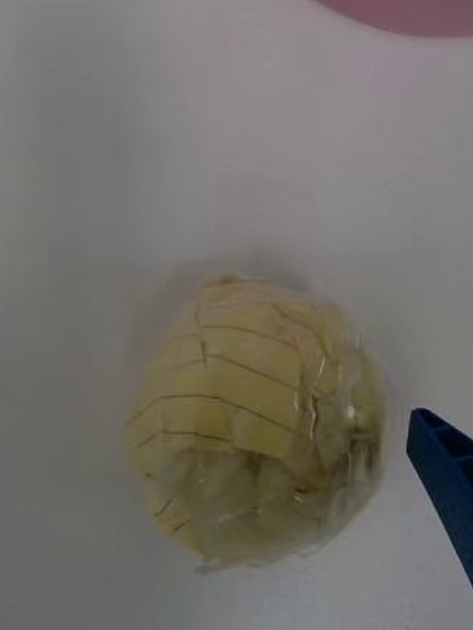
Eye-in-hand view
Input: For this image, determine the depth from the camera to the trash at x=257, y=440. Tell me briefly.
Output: About 12.5 centimetres.
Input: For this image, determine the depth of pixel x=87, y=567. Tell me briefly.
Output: About 17.1 centimetres.
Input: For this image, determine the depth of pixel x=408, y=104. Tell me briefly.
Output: About 19.5 centimetres.
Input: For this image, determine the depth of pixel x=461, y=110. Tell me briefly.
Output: About 19.7 centimetres.
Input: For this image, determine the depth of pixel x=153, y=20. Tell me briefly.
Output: About 18.9 centimetres.
